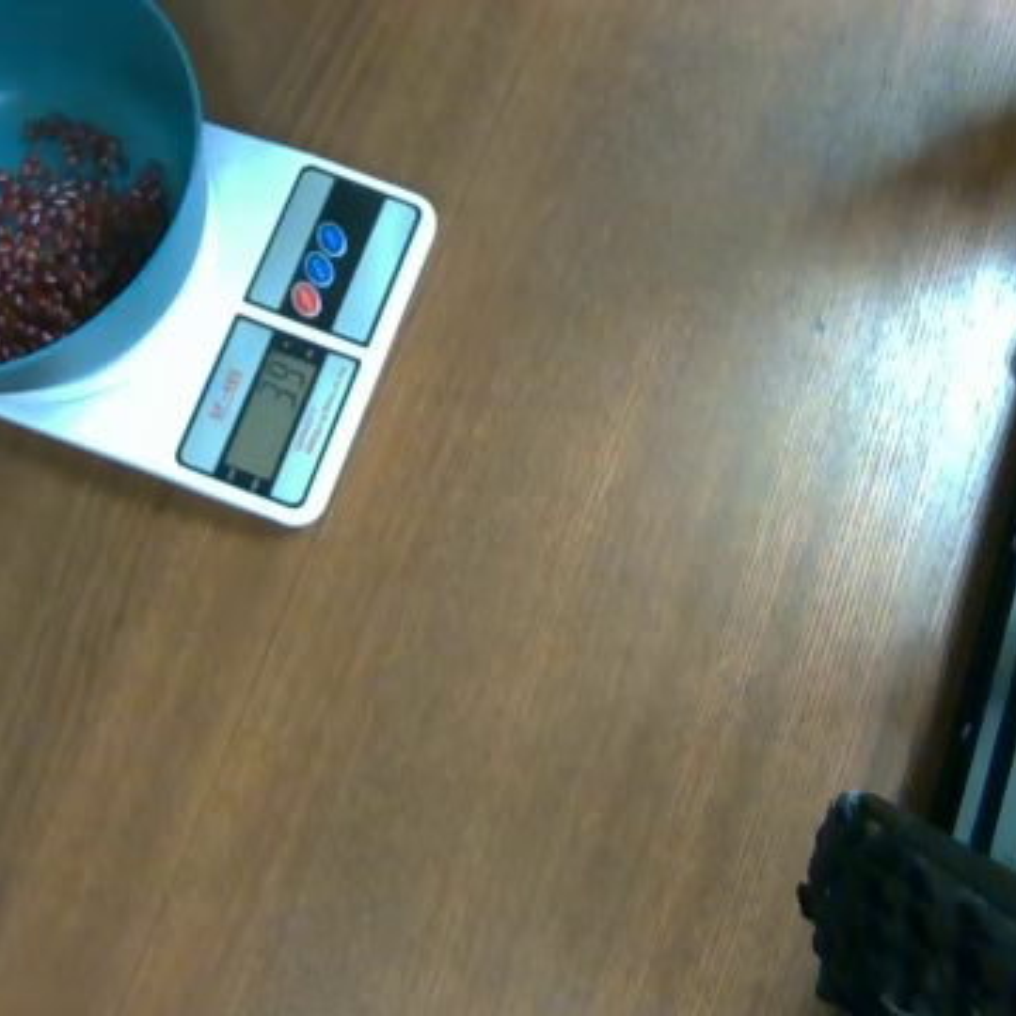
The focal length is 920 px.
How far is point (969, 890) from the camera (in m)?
0.074
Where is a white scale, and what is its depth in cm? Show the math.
Pixel: (227, 407)
Opposite edges: (138, 468), (263, 141)
Size in pixels = √((263 - 138)² + (468 - 141)²) = 350 px
Physical size ≈ 15.2 cm
Depth = focal length · physical size / size in pixels = 920 · 15.2 / 350 = 40.0 cm
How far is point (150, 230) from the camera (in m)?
0.373
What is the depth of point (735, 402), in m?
0.382
